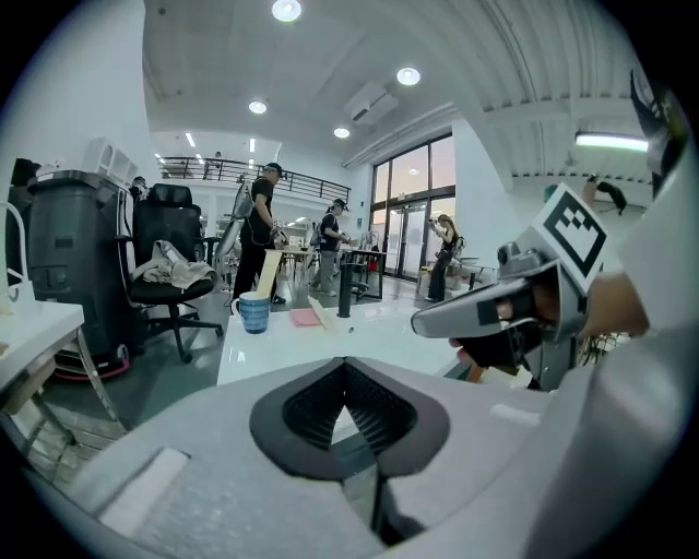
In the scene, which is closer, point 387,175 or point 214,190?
point 214,190

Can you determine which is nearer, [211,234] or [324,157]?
[211,234]

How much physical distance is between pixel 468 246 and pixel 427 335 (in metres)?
3.878

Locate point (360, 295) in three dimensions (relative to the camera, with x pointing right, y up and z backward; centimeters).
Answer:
(19.4, -27.2, -251.6)

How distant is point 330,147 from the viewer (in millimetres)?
5452

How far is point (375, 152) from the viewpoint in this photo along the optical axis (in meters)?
5.029

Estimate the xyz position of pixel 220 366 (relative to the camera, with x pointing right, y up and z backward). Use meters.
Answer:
(-0.227, -0.158, -0.228)

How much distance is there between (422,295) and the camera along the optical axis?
315.5 cm

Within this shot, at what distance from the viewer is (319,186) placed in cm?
572.7

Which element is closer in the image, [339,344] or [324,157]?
[339,344]

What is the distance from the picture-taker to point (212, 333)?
1022 millimetres

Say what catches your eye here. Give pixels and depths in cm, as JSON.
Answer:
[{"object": "cup", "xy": [253, 311], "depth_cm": 35.3}]

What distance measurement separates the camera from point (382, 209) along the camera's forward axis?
5601mm

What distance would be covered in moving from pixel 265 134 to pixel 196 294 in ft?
21.396

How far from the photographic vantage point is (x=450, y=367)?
311 millimetres

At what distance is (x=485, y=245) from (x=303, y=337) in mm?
3799

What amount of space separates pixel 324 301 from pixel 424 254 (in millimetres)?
3447

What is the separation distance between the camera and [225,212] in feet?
15.550
